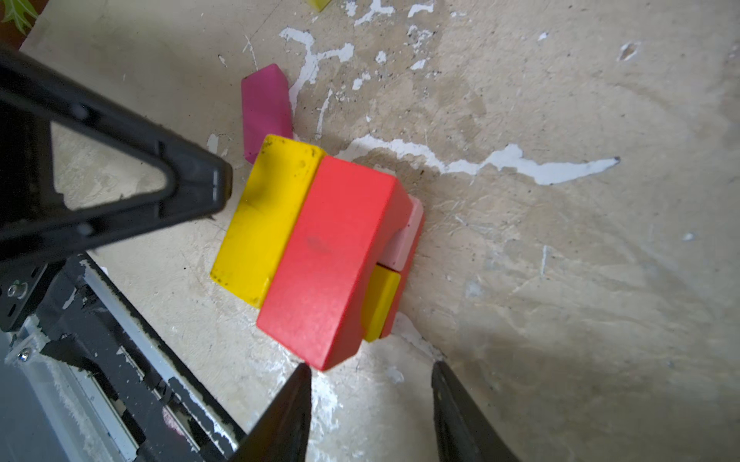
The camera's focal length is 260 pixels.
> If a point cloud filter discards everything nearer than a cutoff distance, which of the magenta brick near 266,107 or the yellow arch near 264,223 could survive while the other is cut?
The magenta brick.
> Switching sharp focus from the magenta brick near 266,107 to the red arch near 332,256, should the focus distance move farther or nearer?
Nearer.
